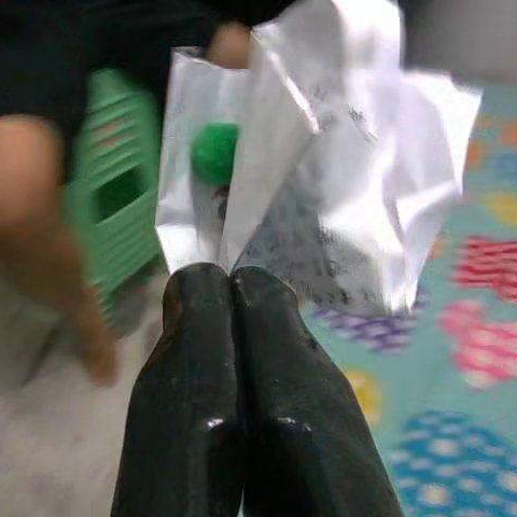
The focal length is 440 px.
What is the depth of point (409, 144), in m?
0.110
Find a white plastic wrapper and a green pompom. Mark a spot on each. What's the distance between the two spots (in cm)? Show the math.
White plastic wrapper: pixel (347, 183), depth ≈ 10.6 cm
Green pompom: pixel (212, 151), depth ≈ 12.7 cm
Gap in the image plane ≈ 3.4 cm
Depth gap = 12.7 - 10.6 = 2.1 cm
Total distance = √(gap in the image plane² + depth gap²) = √(3.4² + 2.1²) = 4.0 cm
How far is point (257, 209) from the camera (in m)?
0.113
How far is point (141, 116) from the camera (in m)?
0.901
